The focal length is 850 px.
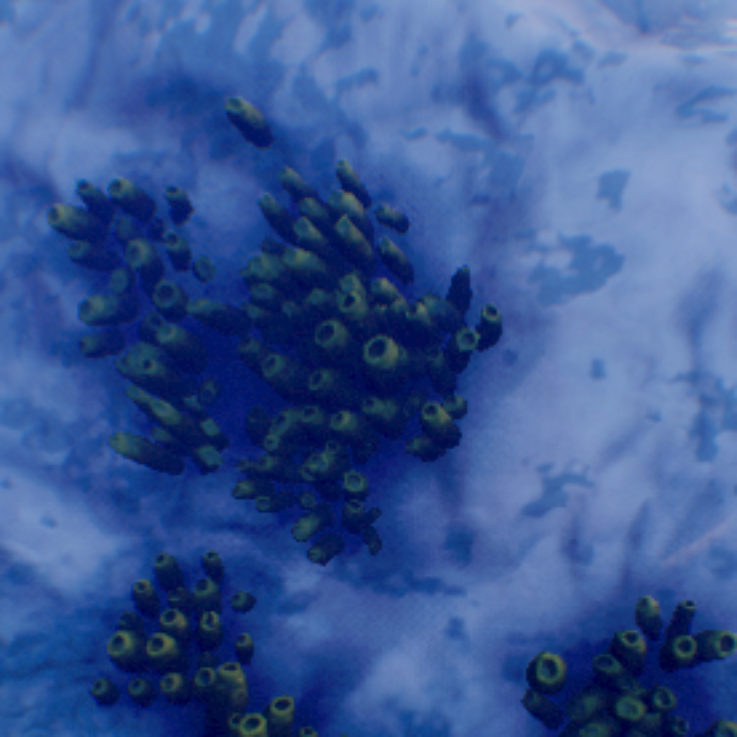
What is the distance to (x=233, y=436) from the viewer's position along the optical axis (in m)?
5.51

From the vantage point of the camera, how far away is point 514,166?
548cm

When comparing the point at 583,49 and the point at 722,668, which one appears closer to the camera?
the point at 722,668

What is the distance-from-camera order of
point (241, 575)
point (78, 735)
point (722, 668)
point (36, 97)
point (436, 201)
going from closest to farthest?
point (722, 668), point (78, 735), point (241, 575), point (436, 201), point (36, 97)

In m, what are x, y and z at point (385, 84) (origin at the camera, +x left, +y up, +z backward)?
(-0.14, 1.66, -5.75)

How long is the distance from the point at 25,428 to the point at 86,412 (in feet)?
1.31

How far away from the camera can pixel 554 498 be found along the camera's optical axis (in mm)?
4674

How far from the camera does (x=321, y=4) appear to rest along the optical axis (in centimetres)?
578

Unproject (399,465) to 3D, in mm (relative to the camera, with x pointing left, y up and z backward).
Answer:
(-195, -622, -5146)

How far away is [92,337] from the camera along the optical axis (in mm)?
5516

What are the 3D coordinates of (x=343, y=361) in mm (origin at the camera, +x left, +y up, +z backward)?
(131, -10, -5028)

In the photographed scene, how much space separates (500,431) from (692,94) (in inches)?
91.8

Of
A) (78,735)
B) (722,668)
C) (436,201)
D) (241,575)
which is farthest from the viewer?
(436,201)

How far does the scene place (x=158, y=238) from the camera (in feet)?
19.0

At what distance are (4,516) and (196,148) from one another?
8.47 ft

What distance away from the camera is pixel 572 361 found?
491 centimetres

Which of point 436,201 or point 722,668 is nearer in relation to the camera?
point 722,668

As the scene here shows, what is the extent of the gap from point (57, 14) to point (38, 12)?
0.15 m

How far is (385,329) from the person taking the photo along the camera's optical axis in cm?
514

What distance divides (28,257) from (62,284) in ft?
0.96

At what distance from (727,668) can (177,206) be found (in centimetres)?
415

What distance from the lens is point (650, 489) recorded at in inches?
181

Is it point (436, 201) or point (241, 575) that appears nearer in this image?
point (241, 575)
